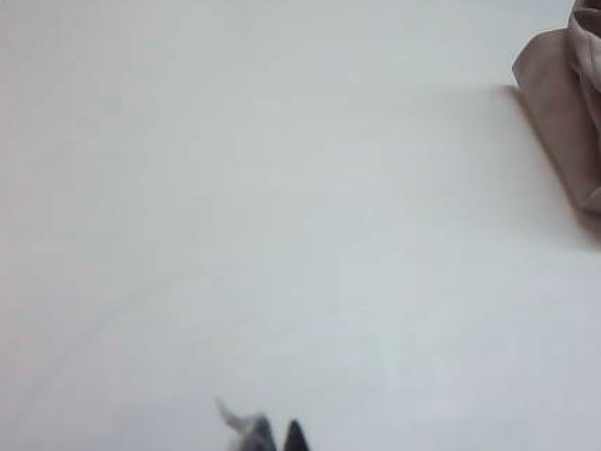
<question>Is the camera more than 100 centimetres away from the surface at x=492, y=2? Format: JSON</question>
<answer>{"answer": false}</answer>
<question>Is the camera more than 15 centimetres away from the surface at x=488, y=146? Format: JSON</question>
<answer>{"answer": true}</answer>
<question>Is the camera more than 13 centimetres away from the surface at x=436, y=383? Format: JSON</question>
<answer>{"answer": true}</answer>
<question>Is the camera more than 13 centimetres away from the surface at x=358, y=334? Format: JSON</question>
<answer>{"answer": true}</answer>
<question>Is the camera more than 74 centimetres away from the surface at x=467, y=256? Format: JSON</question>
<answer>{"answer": false}</answer>
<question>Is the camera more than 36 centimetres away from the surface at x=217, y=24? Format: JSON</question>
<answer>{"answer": true}</answer>
